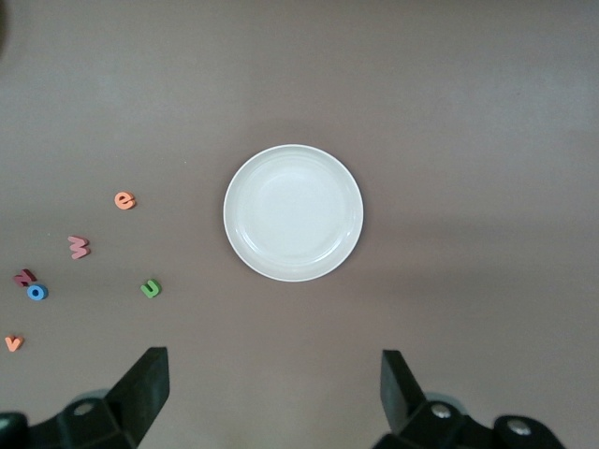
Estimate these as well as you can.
The depth at the beige plate located at (293, 211) is 53.4 centimeters.
The estimated depth of point (400, 136) from the camera is 51.4 centimeters.
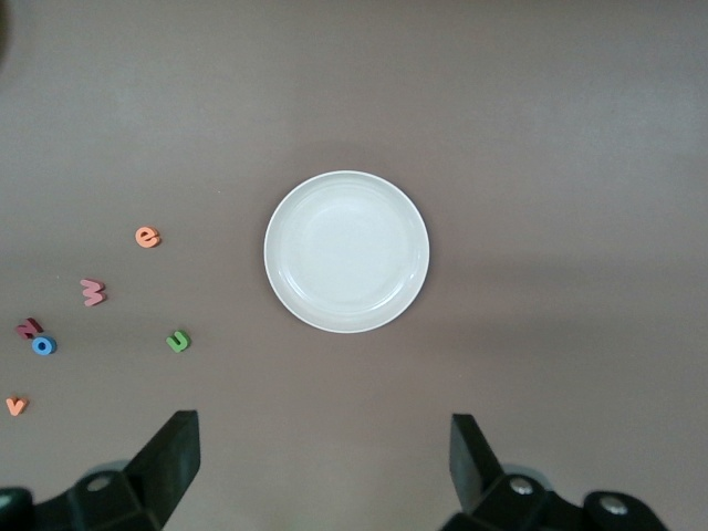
The depth at point (686, 237) is 53.0 centimeters.
The estimated depth of the beige plate located at (346, 252) from the camera is 53.4 centimeters.
